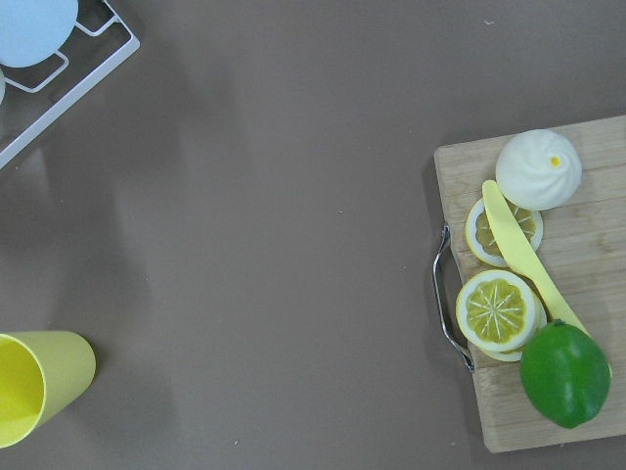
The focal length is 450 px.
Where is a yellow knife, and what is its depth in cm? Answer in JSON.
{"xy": [518, 254], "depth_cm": 34.2}
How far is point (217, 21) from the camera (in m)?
0.397
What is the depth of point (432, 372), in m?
0.364
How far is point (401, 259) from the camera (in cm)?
37.2
